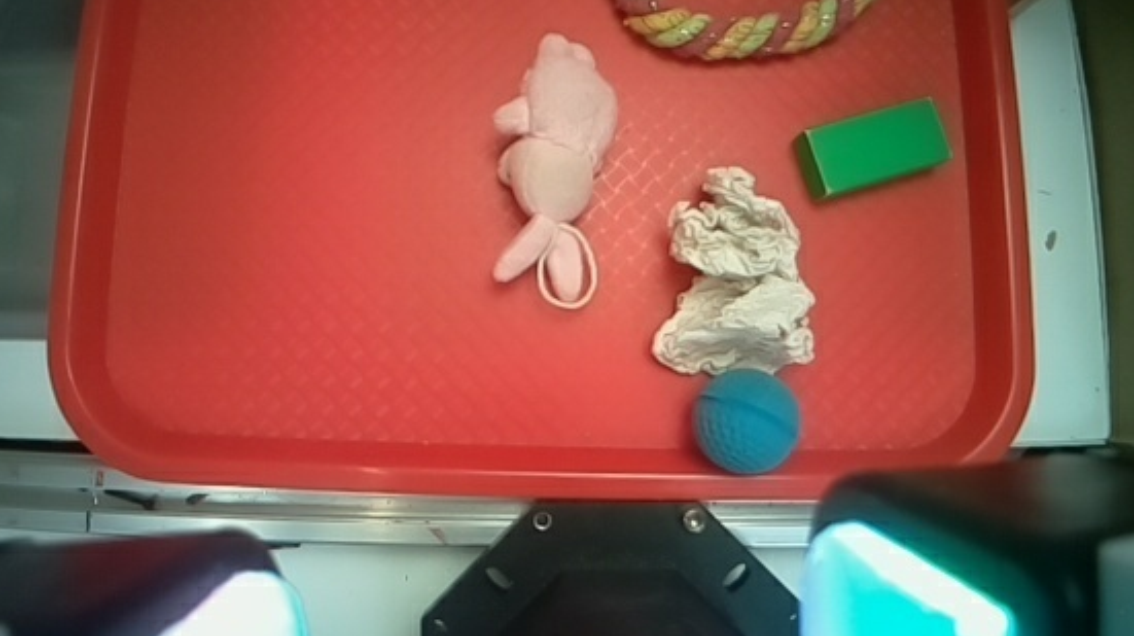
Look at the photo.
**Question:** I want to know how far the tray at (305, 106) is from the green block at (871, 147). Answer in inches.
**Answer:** About 9.5 in.

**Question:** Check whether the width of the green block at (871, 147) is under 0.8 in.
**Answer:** No.

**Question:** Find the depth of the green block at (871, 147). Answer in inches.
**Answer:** About 11.2 in.

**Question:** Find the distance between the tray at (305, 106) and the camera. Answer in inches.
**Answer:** About 11.4 in.

